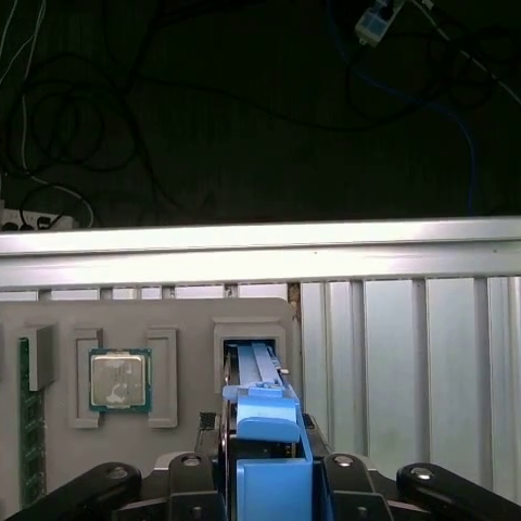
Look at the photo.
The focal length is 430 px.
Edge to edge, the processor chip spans 0.038 m.
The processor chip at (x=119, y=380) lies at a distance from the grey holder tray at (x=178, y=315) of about 0.052 m.
